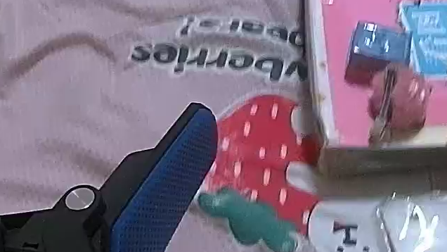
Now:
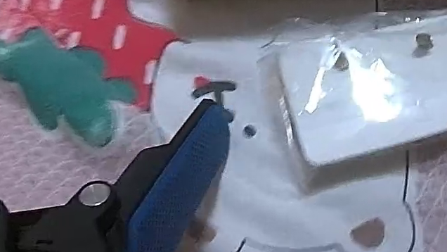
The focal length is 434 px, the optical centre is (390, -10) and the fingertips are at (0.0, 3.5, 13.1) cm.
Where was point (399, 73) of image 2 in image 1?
[444, 222]
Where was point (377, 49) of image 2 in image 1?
[433, 210]
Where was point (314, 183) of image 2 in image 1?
out of view
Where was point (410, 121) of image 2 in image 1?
out of view
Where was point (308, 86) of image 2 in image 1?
[399, 229]
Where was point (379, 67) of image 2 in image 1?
[435, 219]
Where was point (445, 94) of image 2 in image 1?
out of view
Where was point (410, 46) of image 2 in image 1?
out of view
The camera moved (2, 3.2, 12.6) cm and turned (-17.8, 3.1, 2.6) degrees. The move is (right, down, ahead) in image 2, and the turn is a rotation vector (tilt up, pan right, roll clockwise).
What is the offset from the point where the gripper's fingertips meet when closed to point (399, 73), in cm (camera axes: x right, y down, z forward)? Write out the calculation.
Match in image 1: (444, 222)
Lens distortion: too large to triangulate
Depth ≈ 12.5 cm
Right of the camera = (x - centre x) × depth / focal length = (399 - 390) × 12.5 / 434 = 0.3 cm
Down from the camera = (y - centre y) × depth / focal length = (73 - (-10)) × 12.5 / 434 = 2.4 cm
From the fingertips = (right, down, depth) - fingertips = (0.3, 2.4, 12.5) - (0.0, 3.5, 13.1) = (0.3, -1.1, -0.6) cm
If I closed now, would that point be between the fingertips? maybe
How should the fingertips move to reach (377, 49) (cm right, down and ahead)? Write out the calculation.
Match in image 1: (433, 210)
Lens distortion: too large to triangulate
Depth ≈ 12.9 cm
Right of the camera = (x - centre x) × depth / focal length = (377 - 390) × 12.9 / 434 = -0.4 cm
Down from the camera = (y - centre y) × depth / focal length = (49 - (-10)) × 12.9 / 434 = 1.8 cm
From the fingertips = (right, down, depth) - fingertips = (-0.4, 1.8, 12.9) - (0.0, 3.5, 13.1) = (-0.4, -1.7, -0.2) cm
If I closed now, would that point be between the fingertips? maybe
